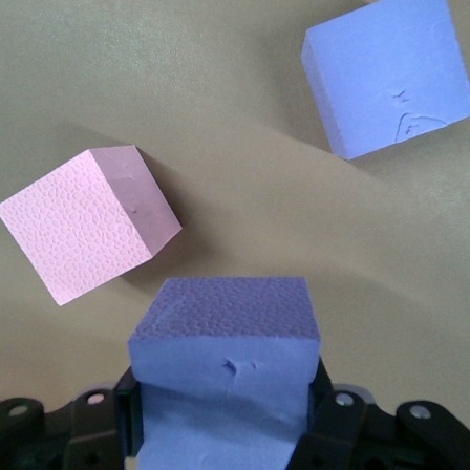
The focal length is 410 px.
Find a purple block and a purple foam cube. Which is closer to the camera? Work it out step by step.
Purple block: pixel (223, 348), depth: about 12.2 cm
Purple foam cube: pixel (384, 66), depth: about 17.8 cm
Compare the depths: 12.2 < 17.8
Closer: purple block
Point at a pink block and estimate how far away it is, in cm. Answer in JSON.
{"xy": [98, 217], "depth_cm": 19.9}
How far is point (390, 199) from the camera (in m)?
0.249
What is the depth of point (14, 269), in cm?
27.7
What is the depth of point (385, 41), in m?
0.176
